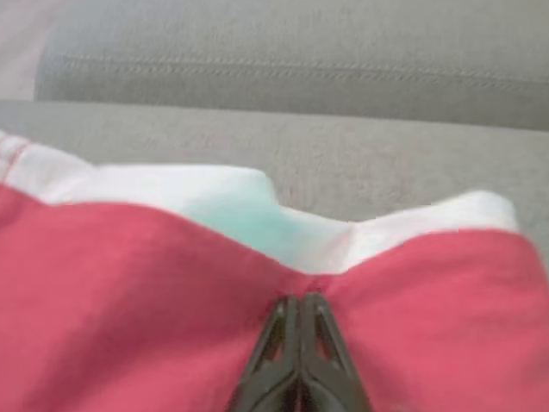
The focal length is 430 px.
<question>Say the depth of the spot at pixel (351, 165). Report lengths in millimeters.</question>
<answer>183 mm.</answer>
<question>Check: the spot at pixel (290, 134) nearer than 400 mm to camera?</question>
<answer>Yes.</answer>
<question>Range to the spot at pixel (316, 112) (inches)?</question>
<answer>14.4 in.</answer>
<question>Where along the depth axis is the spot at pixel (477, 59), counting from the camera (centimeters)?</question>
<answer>35.6 cm.</answer>
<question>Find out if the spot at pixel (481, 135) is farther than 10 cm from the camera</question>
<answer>Yes.</answer>
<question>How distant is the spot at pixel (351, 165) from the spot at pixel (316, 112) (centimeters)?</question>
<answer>19.2 cm.</answer>
